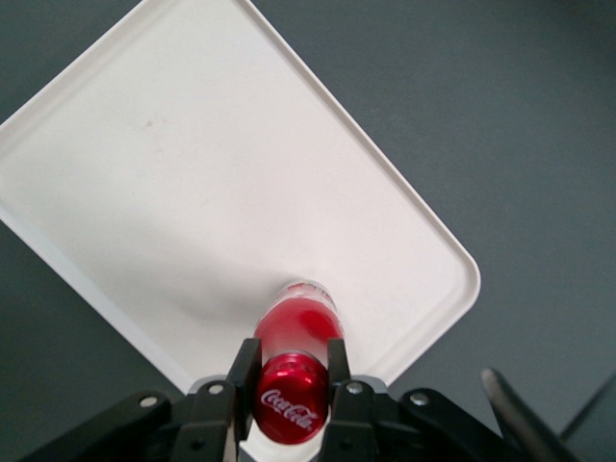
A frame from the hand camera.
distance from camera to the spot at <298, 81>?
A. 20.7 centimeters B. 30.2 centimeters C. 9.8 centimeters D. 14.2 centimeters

B

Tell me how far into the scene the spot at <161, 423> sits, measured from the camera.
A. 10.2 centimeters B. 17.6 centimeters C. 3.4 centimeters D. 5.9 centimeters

A

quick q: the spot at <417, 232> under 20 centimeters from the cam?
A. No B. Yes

A

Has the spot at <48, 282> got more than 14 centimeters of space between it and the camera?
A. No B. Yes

B

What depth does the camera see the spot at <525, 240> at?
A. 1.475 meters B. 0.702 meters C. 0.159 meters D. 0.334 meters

D

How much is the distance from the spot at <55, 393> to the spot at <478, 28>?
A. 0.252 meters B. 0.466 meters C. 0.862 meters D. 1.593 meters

B

